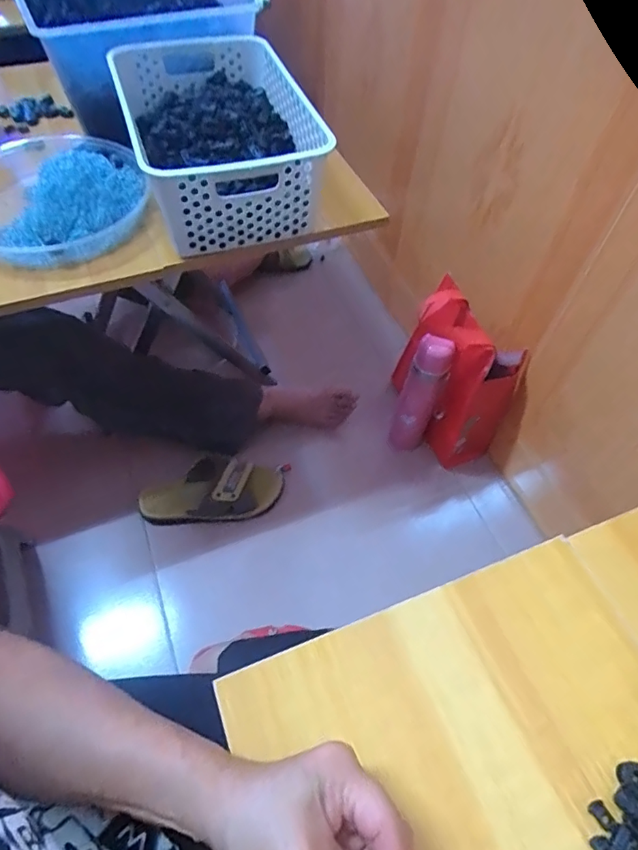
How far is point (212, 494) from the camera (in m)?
0.923
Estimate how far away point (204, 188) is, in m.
0.574
